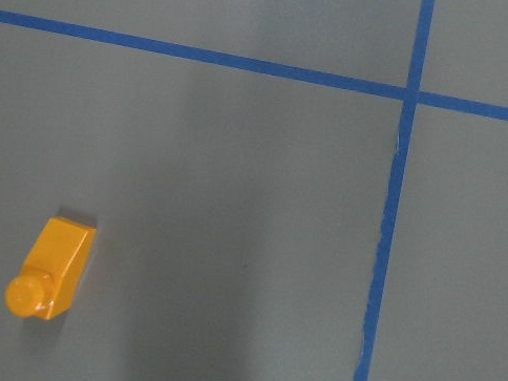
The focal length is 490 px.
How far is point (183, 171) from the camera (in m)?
0.378
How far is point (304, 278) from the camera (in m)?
0.362
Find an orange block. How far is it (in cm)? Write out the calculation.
Pixel: (43, 290)
Endpoints: (32, 315), (66, 218)
Size in the image = sqrt((66 - 32)**2 + (315 - 218)**2) = 103 px
Actual size ~ 7.0 cm
Distance = focal length * actual size / size in the image = 490 * 7.0 / 103 = 33.3 cm
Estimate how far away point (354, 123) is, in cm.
37.4
